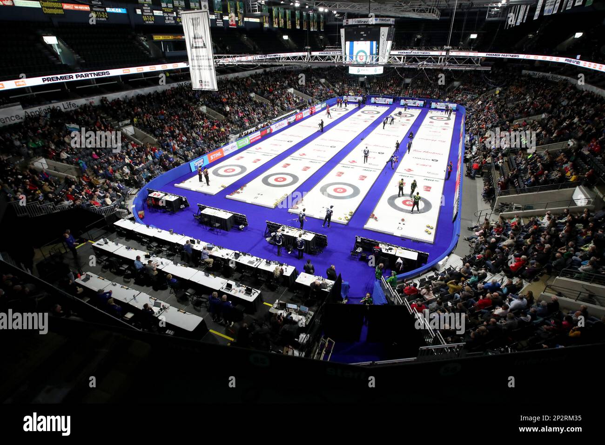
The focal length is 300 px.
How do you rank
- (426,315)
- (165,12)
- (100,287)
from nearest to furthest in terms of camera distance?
(426,315)
(100,287)
(165,12)

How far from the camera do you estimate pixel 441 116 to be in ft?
133

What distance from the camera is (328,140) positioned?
1226 inches

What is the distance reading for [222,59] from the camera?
2908 centimetres

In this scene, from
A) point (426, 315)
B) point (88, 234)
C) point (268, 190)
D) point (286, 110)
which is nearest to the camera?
point (426, 315)

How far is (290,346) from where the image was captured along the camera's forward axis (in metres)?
8.87

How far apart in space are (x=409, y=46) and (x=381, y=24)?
38.3m

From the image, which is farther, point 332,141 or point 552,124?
point 332,141

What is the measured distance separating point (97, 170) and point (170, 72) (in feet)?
65.5

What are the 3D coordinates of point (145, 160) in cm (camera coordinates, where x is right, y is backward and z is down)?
(-1154, -2205, -453)

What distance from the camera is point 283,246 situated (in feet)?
48.9

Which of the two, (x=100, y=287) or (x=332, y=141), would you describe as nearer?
(x=100, y=287)

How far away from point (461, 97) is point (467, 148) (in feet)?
74.5

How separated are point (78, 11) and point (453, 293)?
127ft

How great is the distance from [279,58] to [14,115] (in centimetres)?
2625

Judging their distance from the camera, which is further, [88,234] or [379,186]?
[379,186]

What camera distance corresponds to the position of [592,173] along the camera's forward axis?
1366 centimetres

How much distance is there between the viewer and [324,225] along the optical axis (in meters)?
16.6

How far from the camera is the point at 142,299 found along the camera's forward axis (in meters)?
10.1

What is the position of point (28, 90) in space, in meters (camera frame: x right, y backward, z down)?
(-20.78, -22.73, -9.99)

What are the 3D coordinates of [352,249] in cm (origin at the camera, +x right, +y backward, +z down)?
(247, -1480, 132)

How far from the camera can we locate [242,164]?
25.2 meters

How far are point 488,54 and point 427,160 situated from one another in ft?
72.0
